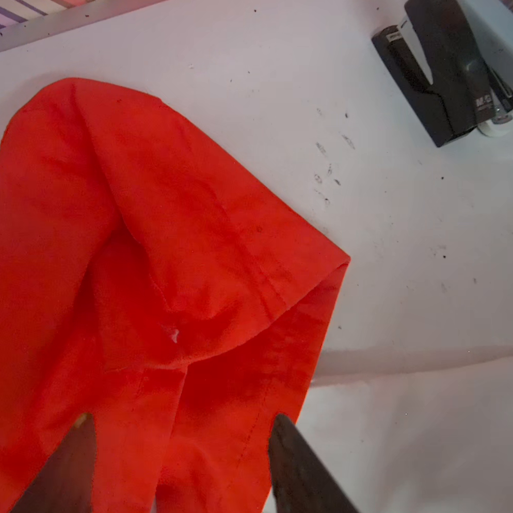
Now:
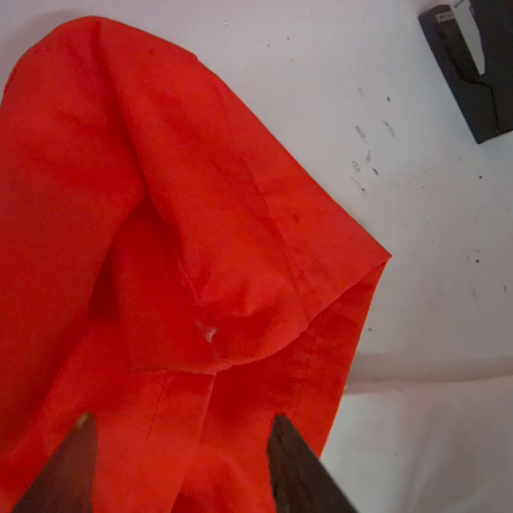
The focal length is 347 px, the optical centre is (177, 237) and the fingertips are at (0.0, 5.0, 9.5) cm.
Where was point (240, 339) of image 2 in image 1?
[202, 338]
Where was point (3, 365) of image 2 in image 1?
[1, 371]
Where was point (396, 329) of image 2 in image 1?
[366, 324]
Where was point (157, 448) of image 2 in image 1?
[137, 440]
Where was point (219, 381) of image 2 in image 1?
[189, 377]
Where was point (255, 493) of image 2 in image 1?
[224, 476]
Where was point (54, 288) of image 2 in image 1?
[42, 304]
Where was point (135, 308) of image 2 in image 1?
[110, 317]
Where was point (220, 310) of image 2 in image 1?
[187, 314]
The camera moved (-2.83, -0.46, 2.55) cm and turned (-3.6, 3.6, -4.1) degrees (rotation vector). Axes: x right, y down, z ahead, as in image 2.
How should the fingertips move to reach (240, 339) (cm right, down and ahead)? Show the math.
In image 1: (202, 338)
Lens distortion: small
With the camera's turn undone = (202, 338) rotated by (3.6, -3.6, 4.1) degrees = (174, 315)
Shift in x = 174 - 240 = -66 px
Pixels from centre = 174 - 177 = -3 px
Depth = (focal length * move right - pixels from centre * move ahead) / shift = (347 * (-2.83) - (-3) * 2.55) / (-66) = (-982.01 - (-7.65)) / (-66) = -974.36 / (-66) = 14.8 cm
Right of the camera ≈ 2.7 cm
Down from the camera ≈ 4.1 cm
Offset = (right, down, depth) - fingertips = (2.7, 4.1, 14.8) - (0.0, 5.0, 9.5) = (2.7, -0.9, 5.3) cm
Between the fingers? no
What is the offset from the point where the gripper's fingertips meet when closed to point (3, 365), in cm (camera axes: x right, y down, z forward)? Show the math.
In image 1: (1, 371)
Lens distortion: small
With the camera's turn undone = (1, 371) rotated by (3.6, -3.6, 4.1) degrees = (-32, 337)
Shift in x = -32 - 3 = -35 px
Pixels from centre = -32 - 177 = -209 px
Depth = (focal length * move right - pixels from centre * move ahead) / shift = (347 * (-2.83) - (-209) * 2.55) / (-35) = (-982.01 - (-532.95)) / (-35) = -449.06 / (-35) = 12.8 cm
Right of the camera ≈ -6.4 cm
Down from the camera ≈ 4.4 cm
Offset = (right, down, depth) - fingertips = (-6.4, 4.4, 12.8) - (0.0, 5.0, 9.5) = (-6.4, -0.6, 3.3) cm
Between the fingers? no
